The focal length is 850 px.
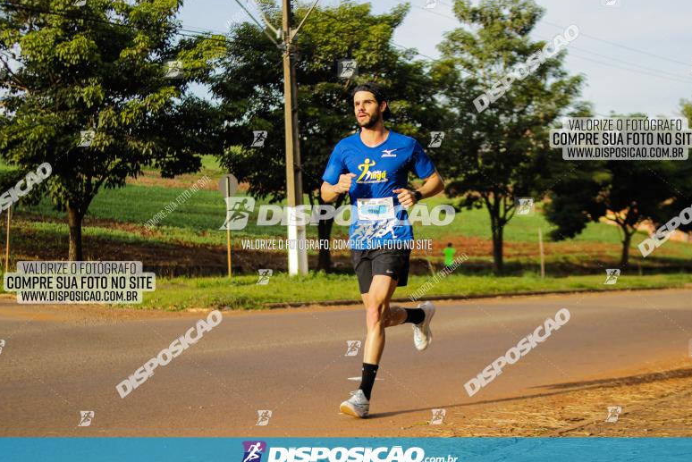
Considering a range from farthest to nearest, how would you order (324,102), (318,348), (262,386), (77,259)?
1. (324,102)
2. (77,259)
3. (318,348)
4. (262,386)

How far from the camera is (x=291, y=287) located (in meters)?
19.8

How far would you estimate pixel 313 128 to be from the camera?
3138 centimetres

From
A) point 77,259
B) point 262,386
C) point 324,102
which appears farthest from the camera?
point 324,102

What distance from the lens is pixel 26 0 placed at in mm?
24144

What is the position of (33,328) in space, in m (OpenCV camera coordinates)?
(-4.22, 1.32, 11.48)

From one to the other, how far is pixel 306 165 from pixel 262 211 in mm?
13412

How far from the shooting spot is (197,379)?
760 cm

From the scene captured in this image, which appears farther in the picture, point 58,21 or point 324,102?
point 324,102

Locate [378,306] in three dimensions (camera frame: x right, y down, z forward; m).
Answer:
(0.23, 0.53, 5.95)

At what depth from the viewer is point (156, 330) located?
457 inches

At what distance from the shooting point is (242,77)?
1218 inches

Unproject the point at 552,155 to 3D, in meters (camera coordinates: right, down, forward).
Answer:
(8.51, -3.13, 34.92)

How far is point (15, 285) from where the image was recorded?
17.7 meters

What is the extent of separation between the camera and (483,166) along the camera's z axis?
35051 millimetres

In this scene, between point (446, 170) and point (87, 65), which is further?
point (446, 170)

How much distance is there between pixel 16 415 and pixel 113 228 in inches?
1187

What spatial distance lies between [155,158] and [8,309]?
11.3 meters

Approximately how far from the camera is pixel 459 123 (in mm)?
34209

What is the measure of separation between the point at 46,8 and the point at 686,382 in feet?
69.2

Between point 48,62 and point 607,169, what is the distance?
30.0 metres

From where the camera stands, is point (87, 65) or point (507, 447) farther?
point (87, 65)

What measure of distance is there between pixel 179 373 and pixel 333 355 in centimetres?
206
